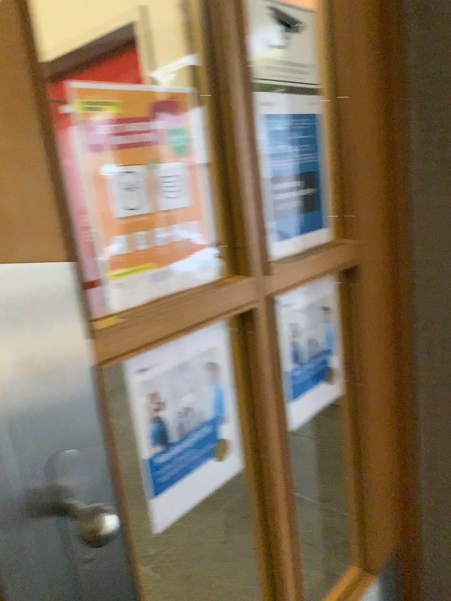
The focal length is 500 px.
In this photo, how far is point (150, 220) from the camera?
0.73 metres

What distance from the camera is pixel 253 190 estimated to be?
849 millimetres

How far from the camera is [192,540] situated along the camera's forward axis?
2.01 metres

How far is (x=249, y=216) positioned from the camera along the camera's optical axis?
33.7 inches

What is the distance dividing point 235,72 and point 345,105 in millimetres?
327

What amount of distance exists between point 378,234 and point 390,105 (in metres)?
0.30

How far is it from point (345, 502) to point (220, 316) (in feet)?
3.38

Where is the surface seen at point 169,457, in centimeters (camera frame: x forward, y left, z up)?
(78, 9, -25)

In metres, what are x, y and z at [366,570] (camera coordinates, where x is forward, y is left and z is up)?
(1.38, -0.39, -0.76)

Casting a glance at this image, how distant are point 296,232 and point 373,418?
55 centimetres

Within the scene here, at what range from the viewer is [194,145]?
81 centimetres

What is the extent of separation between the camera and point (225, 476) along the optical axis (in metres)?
0.91

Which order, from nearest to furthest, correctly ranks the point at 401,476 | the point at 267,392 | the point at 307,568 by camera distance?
the point at 267,392, the point at 401,476, the point at 307,568

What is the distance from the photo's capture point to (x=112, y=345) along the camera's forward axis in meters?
0.69

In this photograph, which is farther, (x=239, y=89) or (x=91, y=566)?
(x=239, y=89)

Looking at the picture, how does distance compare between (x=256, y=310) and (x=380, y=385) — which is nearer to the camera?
(x=256, y=310)

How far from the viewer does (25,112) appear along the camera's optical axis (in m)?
0.60

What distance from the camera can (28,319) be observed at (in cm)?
61

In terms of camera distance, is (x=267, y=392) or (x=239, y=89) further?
(x=267, y=392)

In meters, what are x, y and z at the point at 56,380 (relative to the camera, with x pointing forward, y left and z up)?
(0.62, 0.21, -0.11)

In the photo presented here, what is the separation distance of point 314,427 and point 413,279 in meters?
0.90

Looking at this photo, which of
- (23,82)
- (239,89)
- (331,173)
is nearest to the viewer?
(23,82)

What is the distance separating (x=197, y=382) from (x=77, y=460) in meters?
0.25
